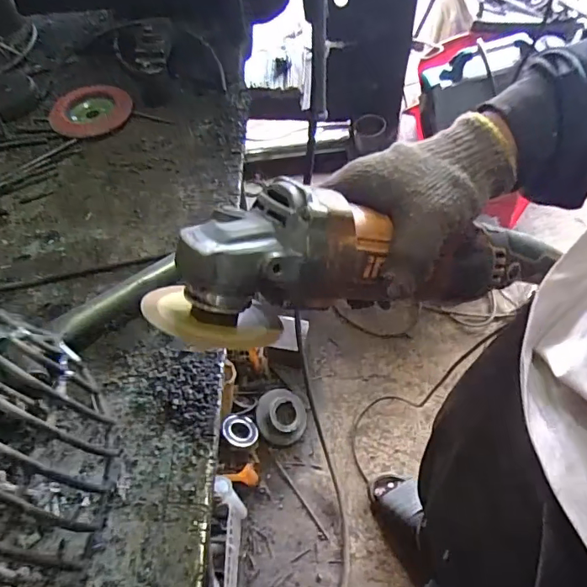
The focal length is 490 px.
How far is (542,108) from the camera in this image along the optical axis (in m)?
0.30

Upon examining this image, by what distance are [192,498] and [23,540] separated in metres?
0.11

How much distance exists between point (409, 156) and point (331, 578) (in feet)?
3.43

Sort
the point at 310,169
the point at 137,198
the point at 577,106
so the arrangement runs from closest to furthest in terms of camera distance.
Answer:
the point at 577,106
the point at 137,198
the point at 310,169

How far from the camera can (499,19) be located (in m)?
1.40

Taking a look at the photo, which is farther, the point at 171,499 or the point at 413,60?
the point at 413,60

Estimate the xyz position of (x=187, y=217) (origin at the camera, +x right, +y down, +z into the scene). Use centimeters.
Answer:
(-10.5, -7.5, 48.0)

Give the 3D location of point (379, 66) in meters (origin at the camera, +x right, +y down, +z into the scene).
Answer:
(0.248, -0.656, 1.399)

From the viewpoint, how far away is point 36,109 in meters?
0.58

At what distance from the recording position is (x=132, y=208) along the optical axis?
49.3cm

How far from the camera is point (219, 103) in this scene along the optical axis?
0.55 metres

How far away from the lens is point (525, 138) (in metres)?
0.31

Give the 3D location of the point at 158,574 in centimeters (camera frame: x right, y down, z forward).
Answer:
(-8.4, 17.5, 30.2)

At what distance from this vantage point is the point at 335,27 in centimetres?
125.1

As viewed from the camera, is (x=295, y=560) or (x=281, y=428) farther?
(x=281, y=428)

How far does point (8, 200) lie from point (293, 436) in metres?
0.89

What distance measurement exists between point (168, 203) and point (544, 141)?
340mm

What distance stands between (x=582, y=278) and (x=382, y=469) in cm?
104.1

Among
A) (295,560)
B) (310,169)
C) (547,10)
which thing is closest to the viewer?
(295,560)

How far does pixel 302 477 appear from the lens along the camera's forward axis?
1192mm

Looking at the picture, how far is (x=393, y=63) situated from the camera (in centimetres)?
140.7

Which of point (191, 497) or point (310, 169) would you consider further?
point (310, 169)

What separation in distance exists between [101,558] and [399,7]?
141.7cm
